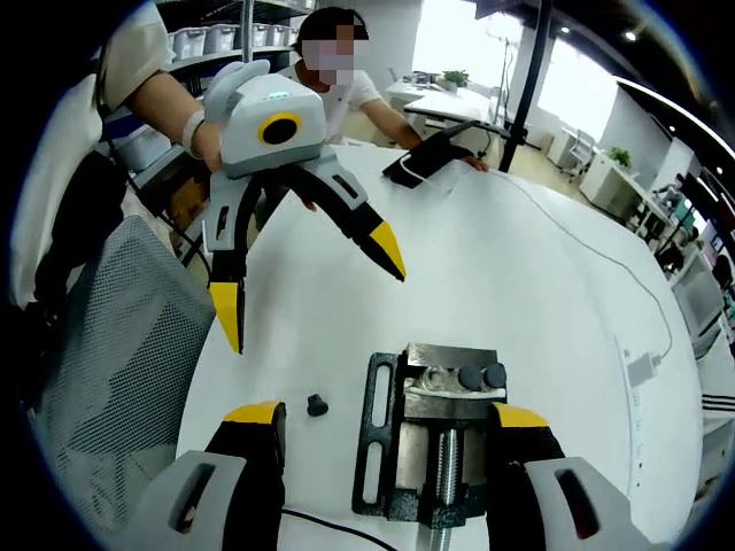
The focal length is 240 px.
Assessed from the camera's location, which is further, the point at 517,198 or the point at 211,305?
the point at 517,198

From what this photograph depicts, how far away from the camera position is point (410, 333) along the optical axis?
0.799 ft

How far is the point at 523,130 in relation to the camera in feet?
1.741

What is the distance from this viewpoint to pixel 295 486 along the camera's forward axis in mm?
147

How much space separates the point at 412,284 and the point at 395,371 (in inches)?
4.27

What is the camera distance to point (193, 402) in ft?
0.573

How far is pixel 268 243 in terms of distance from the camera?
306 mm

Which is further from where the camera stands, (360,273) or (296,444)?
(360,273)

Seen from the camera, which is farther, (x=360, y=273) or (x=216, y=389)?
(x=360, y=273)

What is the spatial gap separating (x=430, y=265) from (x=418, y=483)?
0.791ft

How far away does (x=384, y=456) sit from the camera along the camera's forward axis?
0.169m

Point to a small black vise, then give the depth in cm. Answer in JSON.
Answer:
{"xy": [432, 432], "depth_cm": 16.2}

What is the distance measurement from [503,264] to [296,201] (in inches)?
13.21

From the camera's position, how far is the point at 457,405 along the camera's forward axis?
161 millimetres

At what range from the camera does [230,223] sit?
0.462 ft

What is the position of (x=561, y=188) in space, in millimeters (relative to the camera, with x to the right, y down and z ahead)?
(2383, -1318, 2316)

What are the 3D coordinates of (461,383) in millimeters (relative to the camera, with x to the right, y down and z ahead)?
(58, 66, 155)

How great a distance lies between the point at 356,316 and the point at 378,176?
0.304 meters

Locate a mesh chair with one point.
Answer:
(103, 379)
